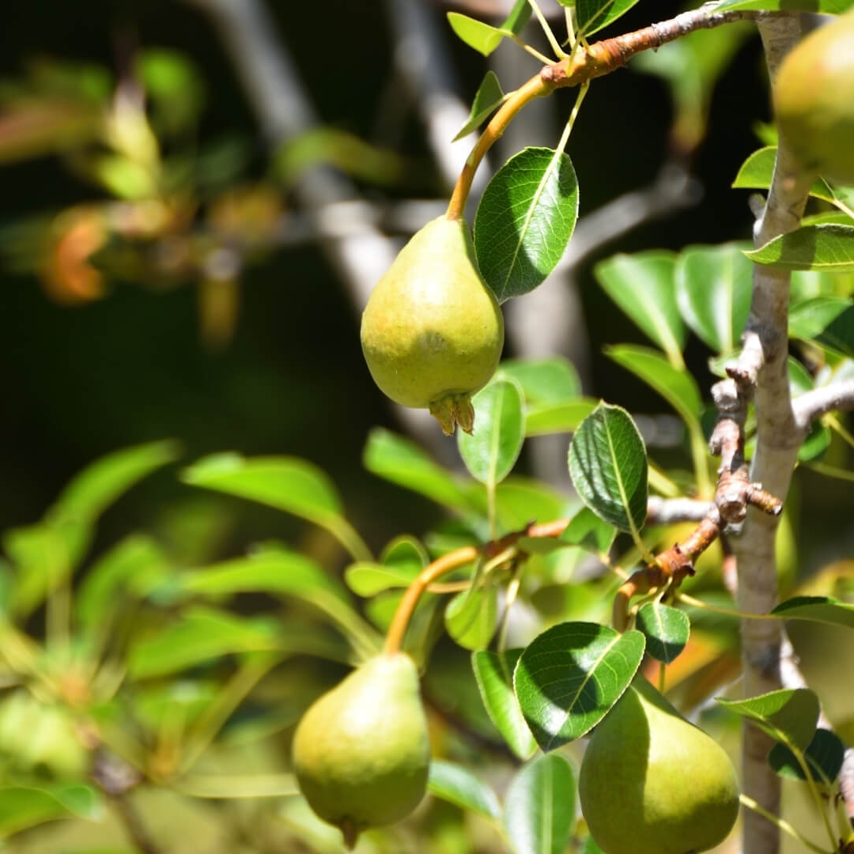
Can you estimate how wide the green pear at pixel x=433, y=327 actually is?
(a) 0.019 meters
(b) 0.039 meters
b
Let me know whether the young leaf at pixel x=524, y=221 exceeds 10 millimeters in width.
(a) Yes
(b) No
a
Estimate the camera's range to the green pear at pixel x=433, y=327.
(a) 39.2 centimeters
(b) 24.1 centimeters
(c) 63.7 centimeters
a
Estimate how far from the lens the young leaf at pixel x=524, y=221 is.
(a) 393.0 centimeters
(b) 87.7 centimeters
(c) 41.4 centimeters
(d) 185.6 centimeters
c
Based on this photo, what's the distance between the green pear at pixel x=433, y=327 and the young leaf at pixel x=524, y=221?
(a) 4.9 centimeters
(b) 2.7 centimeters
a
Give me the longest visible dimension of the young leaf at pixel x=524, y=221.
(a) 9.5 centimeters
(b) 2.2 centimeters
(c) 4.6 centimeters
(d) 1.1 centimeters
c
